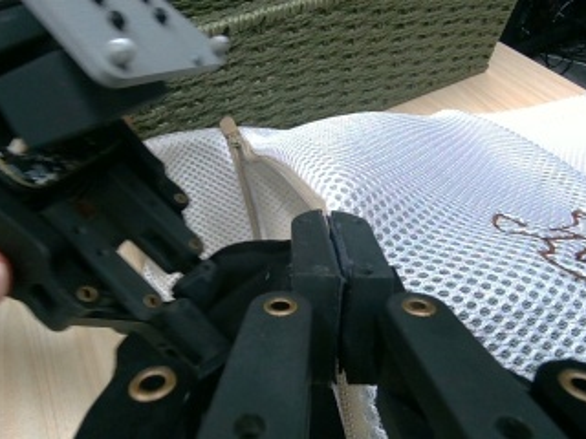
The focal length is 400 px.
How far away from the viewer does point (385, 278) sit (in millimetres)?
77

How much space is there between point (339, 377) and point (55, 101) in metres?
0.094

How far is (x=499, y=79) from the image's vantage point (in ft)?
1.320

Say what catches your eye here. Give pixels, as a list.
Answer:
- mesh bag (473, 202)

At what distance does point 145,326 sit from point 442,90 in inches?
14.35

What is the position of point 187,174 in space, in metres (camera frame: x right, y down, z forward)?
(-0.056, -0.024, 0.214)

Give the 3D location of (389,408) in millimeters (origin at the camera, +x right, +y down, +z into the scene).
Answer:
(17, 34, 71)

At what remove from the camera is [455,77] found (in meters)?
0.390

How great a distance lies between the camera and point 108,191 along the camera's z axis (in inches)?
5.84

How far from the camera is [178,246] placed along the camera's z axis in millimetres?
153

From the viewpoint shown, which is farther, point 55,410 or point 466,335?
point 55,410

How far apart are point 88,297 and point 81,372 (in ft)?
0.434

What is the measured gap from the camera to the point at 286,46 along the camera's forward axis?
26.4 cm

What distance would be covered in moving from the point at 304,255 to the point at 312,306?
0.039 feet

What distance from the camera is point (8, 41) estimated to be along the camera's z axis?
96 mm

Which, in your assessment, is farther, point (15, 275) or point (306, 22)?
point (306, 22)

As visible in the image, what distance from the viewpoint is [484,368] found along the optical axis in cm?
5.6

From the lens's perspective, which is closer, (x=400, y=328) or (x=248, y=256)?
(x=400, y=328)
